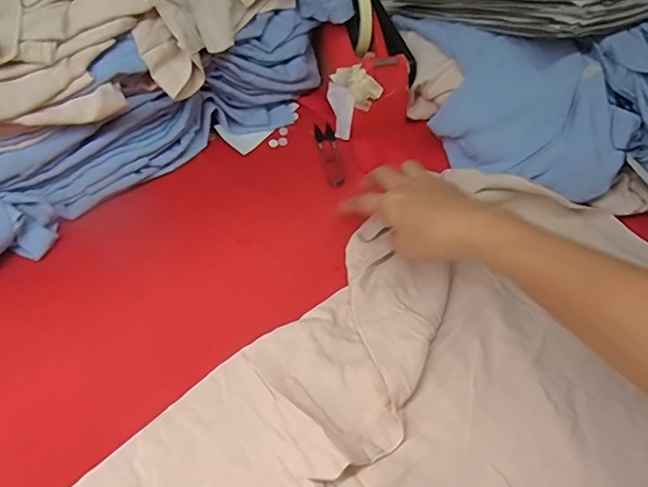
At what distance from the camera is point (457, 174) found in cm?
54.7

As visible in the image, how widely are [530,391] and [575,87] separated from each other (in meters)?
0.327

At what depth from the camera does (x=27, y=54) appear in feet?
1.404

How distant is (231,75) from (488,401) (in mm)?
423

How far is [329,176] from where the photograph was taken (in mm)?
587

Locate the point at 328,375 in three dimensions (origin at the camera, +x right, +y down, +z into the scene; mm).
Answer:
(4, 112, 433)

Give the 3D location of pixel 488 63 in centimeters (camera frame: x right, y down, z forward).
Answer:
(18.1, -19.8, 56.0)

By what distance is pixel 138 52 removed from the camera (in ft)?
1.558

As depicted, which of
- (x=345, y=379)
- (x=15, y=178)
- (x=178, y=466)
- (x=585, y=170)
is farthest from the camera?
(x=585, y=170)

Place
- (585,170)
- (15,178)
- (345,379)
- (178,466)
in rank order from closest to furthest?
(178,466)
(345,379)
(15,178)
(585,170)

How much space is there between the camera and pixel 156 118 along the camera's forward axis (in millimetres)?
548

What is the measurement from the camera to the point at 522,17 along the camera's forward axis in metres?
0.570

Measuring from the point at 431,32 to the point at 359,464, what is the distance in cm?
48.5

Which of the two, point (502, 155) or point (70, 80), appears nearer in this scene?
point (70, 80)

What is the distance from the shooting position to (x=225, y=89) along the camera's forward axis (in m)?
0.576

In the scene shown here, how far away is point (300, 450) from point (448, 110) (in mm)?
403

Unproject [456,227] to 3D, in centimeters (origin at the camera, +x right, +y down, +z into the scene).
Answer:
(10.1, -1.2, 39.0)

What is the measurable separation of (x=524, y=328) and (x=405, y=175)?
0.179m

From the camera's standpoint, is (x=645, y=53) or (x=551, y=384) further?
(x=645, y=53)

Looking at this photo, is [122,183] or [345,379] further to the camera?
[122,183]

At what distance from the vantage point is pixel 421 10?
680 millimetres

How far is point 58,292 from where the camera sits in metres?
0.535

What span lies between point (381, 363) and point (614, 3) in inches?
18.63
